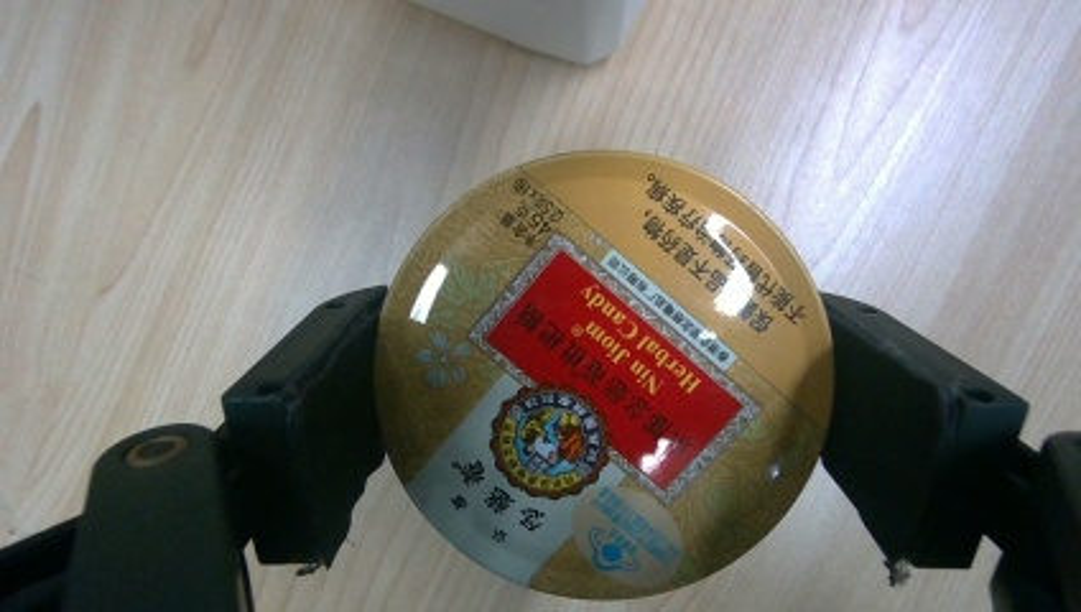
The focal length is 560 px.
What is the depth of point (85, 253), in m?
0.208
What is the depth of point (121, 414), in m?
0.210
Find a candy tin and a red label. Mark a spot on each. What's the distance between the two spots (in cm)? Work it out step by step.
Candy tin: at (605, 363), depth ~ 8.0 cm
Red label: at (572, 335), depth ~ 8.0 cm
Offset in the image plane ~ 0.6 cm
Depth offset = 8.0 - 8.0 = 0.0 cm
Straight-line distance = sqrt(offset in the image plane**2 + depth offset**2) = sqrt(0.6**2 + 0.0**2) = 0.6 cm
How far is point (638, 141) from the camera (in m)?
0.184
